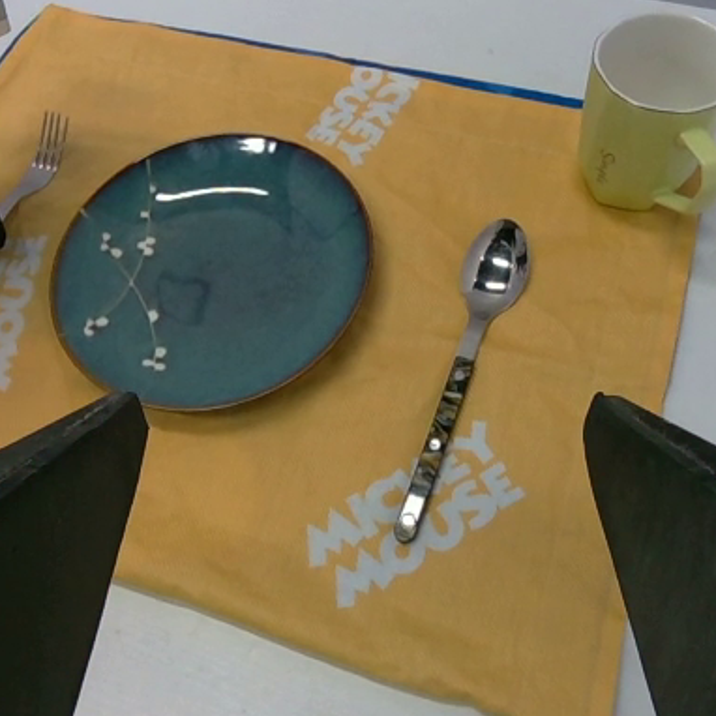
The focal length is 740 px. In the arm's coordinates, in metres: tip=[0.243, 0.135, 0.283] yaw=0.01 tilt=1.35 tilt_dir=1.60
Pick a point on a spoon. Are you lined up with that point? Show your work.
Spoon: at (463, 362)
Where the gripper would land, going straight down: (411, 593)
Offset right in the picture ≈ 0.036 m
Offset up in the picture ≈ 0.132 m
Picture right, in the arm's axes = (cos(yaw), sin(yaw)) = (cos(0.01), sin(0.01)) = (1.000, 0.010)
Picture up, in the arm's axes = (-sin(yaw), cos(yaw)) = (-0.010, 1.000)
Move = offset right * picture right + offset up * picture up = 0.036 * (1.000, 0.010) + 0.132 * (-0.010, 1.000) = (0.035, 0.132) m
Target = tip + move = (0.243, 0.135) + (0.035, 0.132) = (0.278, 0.267) m
Distance to move = sqrt(0.035^2 + 0.132^2) = 0.137 m
Lined up (within 0.02 m)? 0.137 >= 0.02, so no
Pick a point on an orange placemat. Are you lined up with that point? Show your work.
Orange placemat: at (553, 606)
Where the gripper would land, going straight down: (411, 593)
Offset right in the picture ≈ 0.074 m
Offset up in the picture ≈ -0.007 m
Picture right, in the arm's axes = (cos(yaw), sin(yaw)) = (cos(0.01), sin(0.01)) = (1.000, 0.010)
Picture up, in the arm's axes = (-sin(yaw), cos(yaw)) = (-0.010, 1.000)
Move = offset right * picture right + offset up * picture up = 0.074 * (1.000, 0.010) + (-0.007) * (-0.010, 1.000) = (0.074, -0.006) m
Target = tip + move = (0.243, 0.135) + (0.074, -0.006) = (0.317, 0.129) m
Distance to move = sqrt(0.074^2 + (-0.006)^2) = 0.074 m
Lined up (within 0.02 m)? 0.074 >= 0.02, so no
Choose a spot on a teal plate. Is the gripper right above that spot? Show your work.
Teal plate: at (216, 270)
Where the gripper would land, going straight down: (411, 593)
Offset right in the picture ≈ -0.125 m
Offset up in the picture ≈ 0.206 m
Picture right, in the arm's axes = (cos(yaw), sin(yaw)) = (cos(0.01), sin(0.01)) = (1.000, 0.010)
Picture up, in the arm's axes = (-sin(yaw), cos(yaw)) = (-0.010, 1.000)
Move = offset right * picture right + offset up * picture up = -0.125 * (1.000, 0.010) + 0.206 * (-0.010, 1.000) = (-0.127, 0.205) m
Target = tip + move = (0.243, 0.135) + (-0.127, 0.205) = (0.116, 0.340) m
Distance to move = sqrt((-0.127)^2 + 0.205^2) = 0.241 m
Lined up (within 0.02 m)? 0.241 >= 0.02, so no
